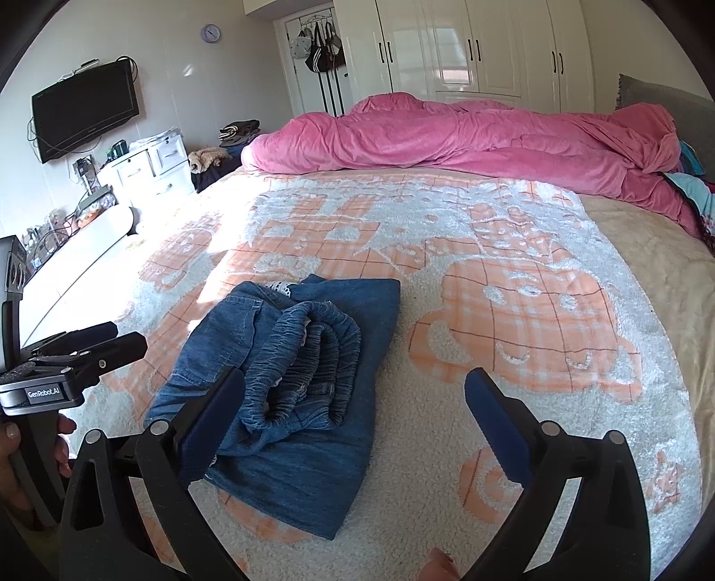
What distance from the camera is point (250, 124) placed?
1.94 m

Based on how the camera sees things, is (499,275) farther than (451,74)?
No

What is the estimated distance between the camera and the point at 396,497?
5.45 inches

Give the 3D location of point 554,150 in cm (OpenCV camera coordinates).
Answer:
(51.6, -37.4, 49.9)

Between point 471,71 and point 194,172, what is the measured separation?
7.660 feet

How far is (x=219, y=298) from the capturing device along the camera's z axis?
33.7cm

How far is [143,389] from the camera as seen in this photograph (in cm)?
22.7

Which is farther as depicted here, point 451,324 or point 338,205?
point 338,205

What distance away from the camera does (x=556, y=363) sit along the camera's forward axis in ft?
0.61

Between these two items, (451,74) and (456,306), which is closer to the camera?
(456,306)

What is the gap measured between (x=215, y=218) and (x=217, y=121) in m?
1.98

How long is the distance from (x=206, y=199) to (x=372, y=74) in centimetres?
220.3

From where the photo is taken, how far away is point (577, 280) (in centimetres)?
24.6

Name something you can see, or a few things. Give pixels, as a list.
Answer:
- wall TV [85,116]

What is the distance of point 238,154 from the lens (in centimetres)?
182.2

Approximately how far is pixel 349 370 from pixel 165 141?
1787 mm

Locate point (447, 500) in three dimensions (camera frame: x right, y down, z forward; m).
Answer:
(0.058, 0.130, 0.129)

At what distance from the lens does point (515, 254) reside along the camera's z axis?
30.8cm
